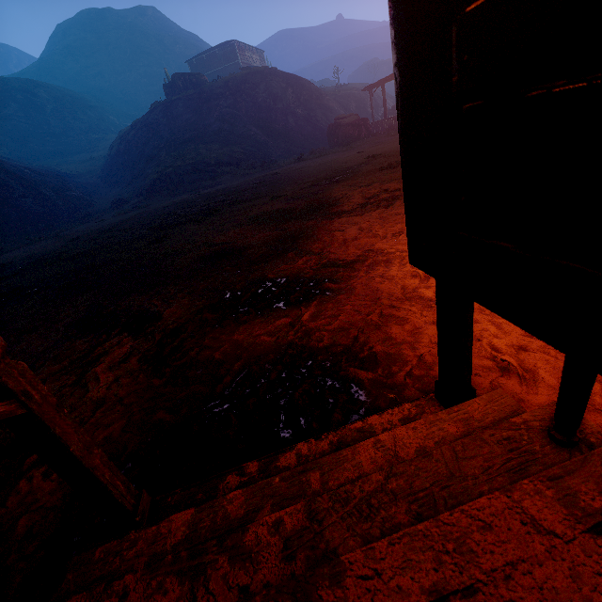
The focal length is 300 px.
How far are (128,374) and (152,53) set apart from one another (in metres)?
88.4

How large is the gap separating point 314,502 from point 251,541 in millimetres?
212

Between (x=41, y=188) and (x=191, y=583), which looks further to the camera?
(x=41, y=188)

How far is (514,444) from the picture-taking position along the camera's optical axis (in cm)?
94

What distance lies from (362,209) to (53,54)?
95876 millimetres

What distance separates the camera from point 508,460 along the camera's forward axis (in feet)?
2.99

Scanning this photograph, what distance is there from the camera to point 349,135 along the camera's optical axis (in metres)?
21.3

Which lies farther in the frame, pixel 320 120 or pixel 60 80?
pixel 60 80

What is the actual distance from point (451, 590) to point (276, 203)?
7.99m

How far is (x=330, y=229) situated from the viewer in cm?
508

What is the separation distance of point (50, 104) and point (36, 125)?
557 centimetres

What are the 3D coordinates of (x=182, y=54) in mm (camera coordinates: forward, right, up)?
(68062, -26693, 55833)

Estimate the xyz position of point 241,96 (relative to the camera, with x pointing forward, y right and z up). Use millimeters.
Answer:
(28359, -5628, 19276)

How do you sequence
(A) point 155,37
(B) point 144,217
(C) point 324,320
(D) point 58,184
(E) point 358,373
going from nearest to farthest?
1. (E) point 358,373
2. (C) point 324,320
3. (B) point 144,217
4. (D) point 58,184
5. (A) point 155,37

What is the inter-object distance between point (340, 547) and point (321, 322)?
1938 millimetres

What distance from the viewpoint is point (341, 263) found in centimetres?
373

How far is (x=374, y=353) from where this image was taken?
7.11ft

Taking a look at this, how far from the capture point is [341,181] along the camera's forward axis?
8633mm

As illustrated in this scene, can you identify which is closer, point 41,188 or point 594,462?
point 594,462

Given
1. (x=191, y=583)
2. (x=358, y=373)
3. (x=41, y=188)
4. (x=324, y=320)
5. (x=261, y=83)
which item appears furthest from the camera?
(x=261, y=83)

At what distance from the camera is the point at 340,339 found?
2430 mm

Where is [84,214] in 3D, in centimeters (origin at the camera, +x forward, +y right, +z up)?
(2347, -1690, 671)

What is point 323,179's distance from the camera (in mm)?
10328
